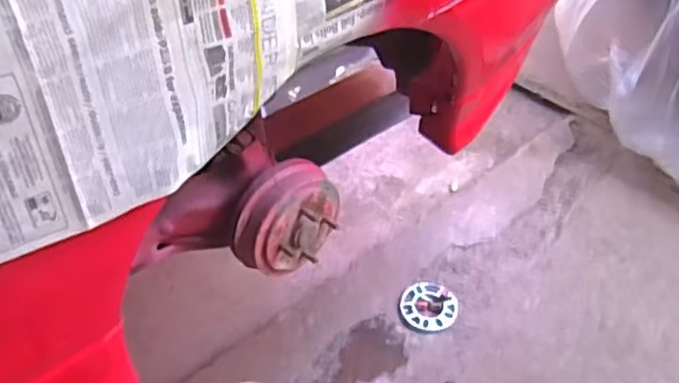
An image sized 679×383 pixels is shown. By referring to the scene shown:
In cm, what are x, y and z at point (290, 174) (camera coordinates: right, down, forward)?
(-8.0, -2.9, 110.1)

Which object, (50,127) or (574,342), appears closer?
(50,127)

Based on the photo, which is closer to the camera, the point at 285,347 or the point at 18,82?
the point at 18,82

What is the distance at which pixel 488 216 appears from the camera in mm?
2091

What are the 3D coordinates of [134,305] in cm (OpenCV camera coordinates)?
(-61.2, 34.5, 198.0)

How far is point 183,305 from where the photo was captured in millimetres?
1961

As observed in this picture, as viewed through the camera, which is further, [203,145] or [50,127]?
[203,145]

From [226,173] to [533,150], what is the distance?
64.61 inches

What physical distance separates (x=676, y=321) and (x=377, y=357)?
878mm

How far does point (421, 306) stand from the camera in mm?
1788

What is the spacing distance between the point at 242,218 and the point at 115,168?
462 millimetres

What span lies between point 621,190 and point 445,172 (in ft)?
2.078

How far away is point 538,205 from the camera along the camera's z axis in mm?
2180

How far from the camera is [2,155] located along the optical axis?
22.54 inches

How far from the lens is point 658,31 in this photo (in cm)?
203.0

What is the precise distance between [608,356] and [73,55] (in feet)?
5.121

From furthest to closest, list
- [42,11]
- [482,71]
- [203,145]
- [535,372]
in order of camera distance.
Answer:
[535,372], [482,71], [203,145], [42,11]

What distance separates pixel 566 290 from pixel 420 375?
54.2cm

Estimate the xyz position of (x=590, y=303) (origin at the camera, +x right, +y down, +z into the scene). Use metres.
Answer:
(0.733, 0.326, 1.827)

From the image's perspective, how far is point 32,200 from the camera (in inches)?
24.02

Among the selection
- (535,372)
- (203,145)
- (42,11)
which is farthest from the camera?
(535,372)

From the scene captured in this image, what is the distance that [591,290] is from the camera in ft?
6.101

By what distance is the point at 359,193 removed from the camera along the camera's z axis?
2307 mm
